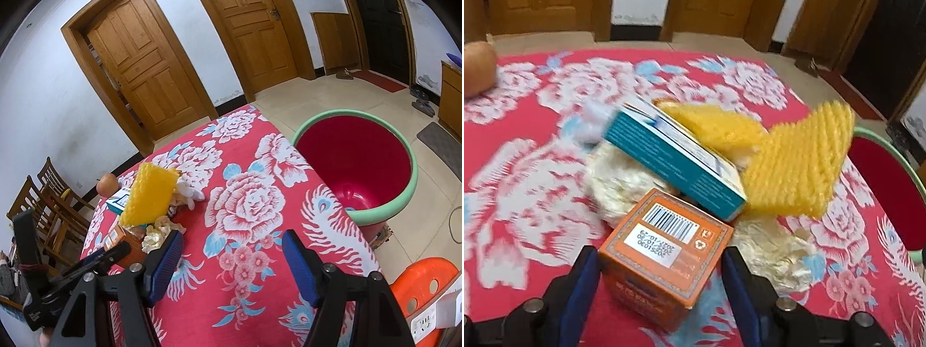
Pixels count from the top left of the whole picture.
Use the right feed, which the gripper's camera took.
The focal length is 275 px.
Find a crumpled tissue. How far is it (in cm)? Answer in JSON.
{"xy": [774, 248], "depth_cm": 14.1}
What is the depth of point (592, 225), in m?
0.184
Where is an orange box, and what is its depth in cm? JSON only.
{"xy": [662, 257], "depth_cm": 10.7}
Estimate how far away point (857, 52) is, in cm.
205.3
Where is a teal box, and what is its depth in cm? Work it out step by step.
Pixel: (680, 163)
Edges: (615, 113), (745, 203)
Size in pixels = √((745 − 615)² + (203 − 113)²) = 158 px
Physical size ≈ 8.7 cm
Distance from the camera = focal length × physical size / size in pixels = 275 × 8.7 / 158 = 15.1 cm
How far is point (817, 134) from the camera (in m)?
0.130
